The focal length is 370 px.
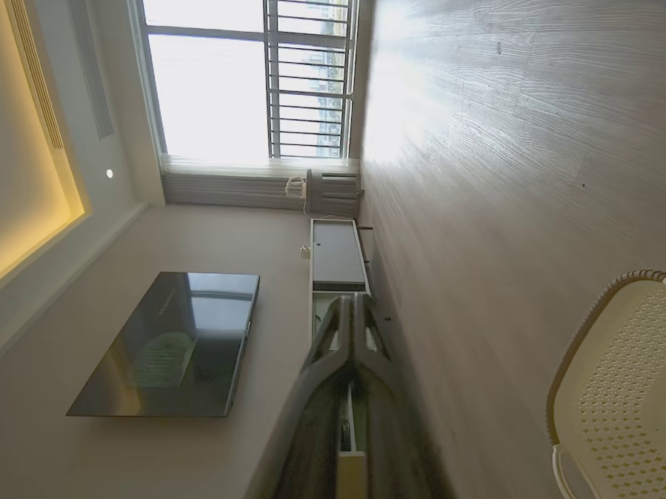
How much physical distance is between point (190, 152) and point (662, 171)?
438.0 cm

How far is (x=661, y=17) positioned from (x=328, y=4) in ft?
11.87

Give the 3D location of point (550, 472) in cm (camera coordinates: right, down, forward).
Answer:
(45.8, 47.1, 74.3)

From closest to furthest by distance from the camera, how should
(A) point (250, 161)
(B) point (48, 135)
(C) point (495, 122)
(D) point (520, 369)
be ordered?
(D) point (520, 369) → (C) point (495, 122) → (B) point (48, 135) → (A) point (250, 161)

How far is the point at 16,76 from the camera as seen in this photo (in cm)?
280.0

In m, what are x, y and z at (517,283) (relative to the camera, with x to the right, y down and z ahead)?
(0.455, 0.085, 0.883)

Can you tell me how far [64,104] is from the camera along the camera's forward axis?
10.453 feet

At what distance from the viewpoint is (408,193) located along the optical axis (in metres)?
1.92

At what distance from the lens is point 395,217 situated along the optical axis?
86.89 inches

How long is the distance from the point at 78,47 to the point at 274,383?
352.4 centimetres

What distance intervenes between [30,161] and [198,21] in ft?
6.63

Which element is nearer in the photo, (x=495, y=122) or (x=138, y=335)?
(x=495, y=122)

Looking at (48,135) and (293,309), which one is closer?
(293,309)

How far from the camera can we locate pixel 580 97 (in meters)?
0.66

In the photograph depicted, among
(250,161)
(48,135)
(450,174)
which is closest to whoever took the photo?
(450,174)

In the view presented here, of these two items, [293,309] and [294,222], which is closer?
[293,309]

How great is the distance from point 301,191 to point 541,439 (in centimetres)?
303.8

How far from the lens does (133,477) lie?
1.65 metres

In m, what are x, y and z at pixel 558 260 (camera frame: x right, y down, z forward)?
(0.461, 0.024, 0.727)

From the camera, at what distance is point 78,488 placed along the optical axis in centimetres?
161.9

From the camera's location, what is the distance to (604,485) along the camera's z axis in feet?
1.45

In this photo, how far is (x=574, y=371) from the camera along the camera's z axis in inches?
18.16

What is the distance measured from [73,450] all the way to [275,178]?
2733 mm
